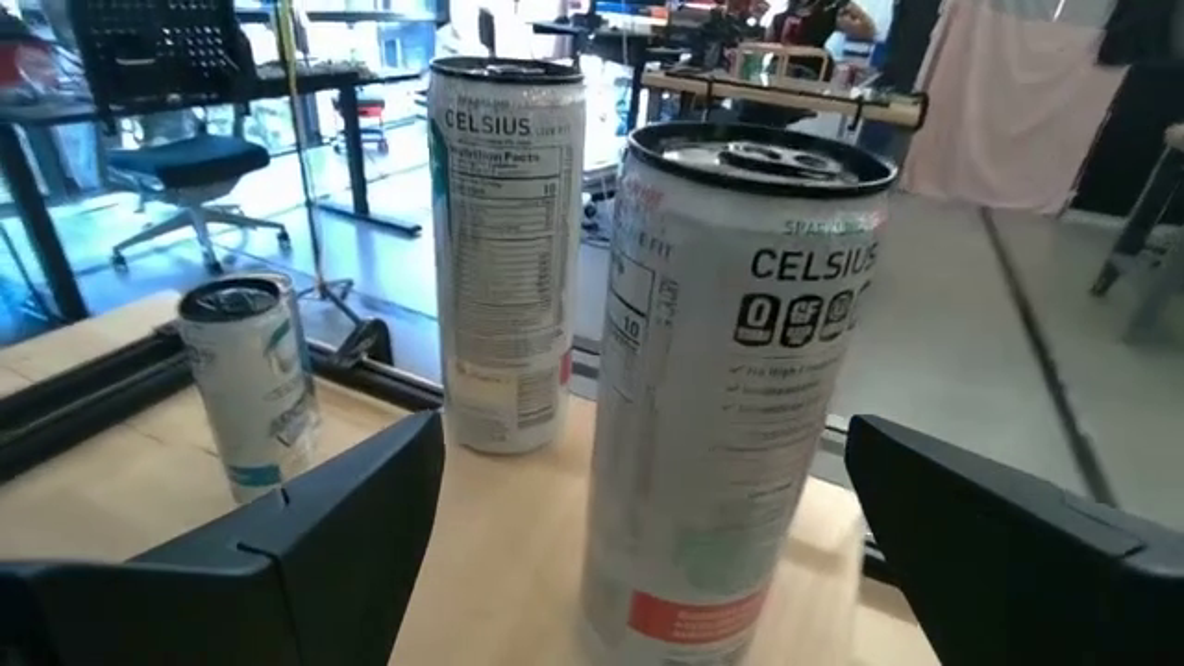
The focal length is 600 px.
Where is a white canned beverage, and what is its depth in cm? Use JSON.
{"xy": [750, 202], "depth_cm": 10.6}
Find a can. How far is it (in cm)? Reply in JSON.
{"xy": [235, 317], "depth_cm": 33.8}
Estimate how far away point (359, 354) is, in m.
0.553
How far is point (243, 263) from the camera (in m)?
2.677
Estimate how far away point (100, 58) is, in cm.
168.3
